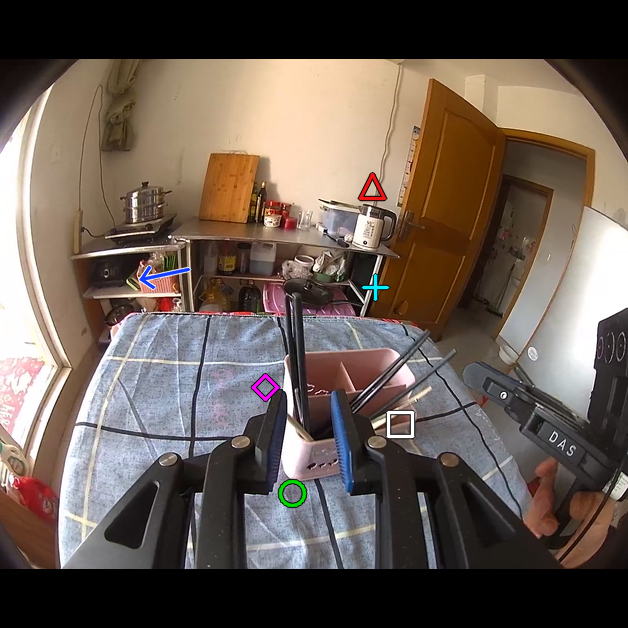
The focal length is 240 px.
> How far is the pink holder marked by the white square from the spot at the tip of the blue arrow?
50in
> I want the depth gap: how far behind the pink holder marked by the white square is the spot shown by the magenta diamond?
6in
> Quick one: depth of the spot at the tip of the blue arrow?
39in
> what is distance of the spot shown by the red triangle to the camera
55in
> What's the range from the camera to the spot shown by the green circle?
10in
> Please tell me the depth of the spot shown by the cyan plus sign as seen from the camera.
59in
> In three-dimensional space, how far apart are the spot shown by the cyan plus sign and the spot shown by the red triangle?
28in
